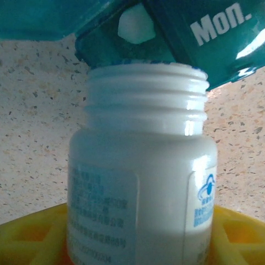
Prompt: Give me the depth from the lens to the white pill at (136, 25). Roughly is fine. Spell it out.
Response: sixty-five millimetres

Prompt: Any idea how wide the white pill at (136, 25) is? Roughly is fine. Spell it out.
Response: eleven millimetres

